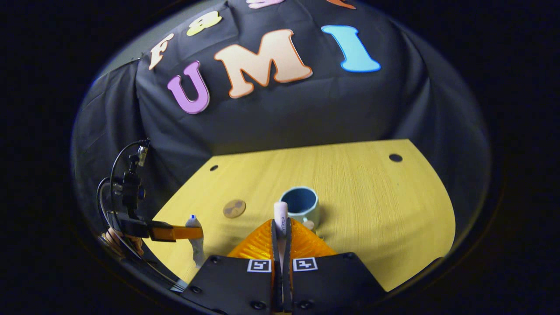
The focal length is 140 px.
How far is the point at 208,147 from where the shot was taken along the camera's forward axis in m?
0.75

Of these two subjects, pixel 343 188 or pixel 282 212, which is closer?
pixel 282 212

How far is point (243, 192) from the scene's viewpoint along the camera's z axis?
1.571 feet

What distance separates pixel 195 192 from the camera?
54.9 cm

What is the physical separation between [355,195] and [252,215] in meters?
0.29

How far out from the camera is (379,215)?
0.797ft

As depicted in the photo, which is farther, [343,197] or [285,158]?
[285,158]

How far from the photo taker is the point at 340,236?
0.24 meters

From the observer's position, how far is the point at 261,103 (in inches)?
21.39

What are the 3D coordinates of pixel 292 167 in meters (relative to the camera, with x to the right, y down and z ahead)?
(0.043, 0.028, 0.533)

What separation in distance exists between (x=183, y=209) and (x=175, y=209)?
2.48 inches

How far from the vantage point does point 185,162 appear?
2.600 feet

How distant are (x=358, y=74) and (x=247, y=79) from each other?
0.44 m

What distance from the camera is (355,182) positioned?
14.44 inches

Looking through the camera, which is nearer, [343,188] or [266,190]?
[343,188]

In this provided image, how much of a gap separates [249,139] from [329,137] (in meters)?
0.38

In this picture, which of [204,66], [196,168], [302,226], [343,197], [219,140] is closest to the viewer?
[302,226]

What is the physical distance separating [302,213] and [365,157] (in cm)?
36.2

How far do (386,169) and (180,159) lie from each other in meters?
1.09

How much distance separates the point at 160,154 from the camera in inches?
26.52

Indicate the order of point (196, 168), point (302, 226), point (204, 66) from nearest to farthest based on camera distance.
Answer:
point (302, 226), point (204, 66), point (196, 168)

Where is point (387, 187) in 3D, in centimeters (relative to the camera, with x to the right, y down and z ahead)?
(29.5, 8.1, 30.0)

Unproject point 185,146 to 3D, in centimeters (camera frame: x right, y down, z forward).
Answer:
(-60.3, -10.4, 74.1)
